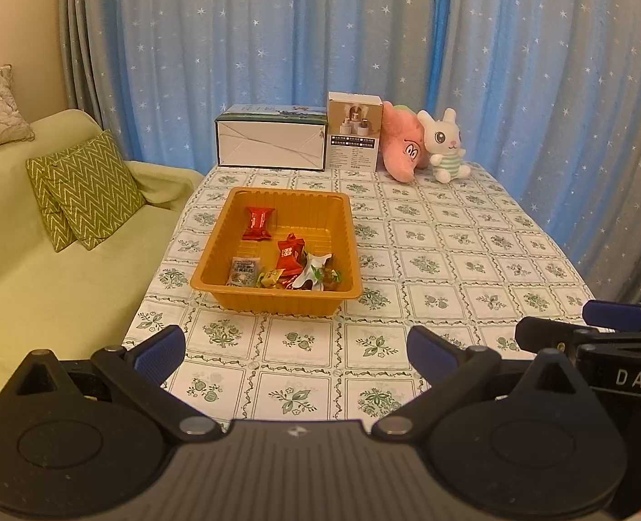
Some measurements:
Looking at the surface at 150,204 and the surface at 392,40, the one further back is the surface at 150,204.
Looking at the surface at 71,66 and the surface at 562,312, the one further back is the surface at 71,66.
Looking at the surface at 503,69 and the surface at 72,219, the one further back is the surface at 72,219.
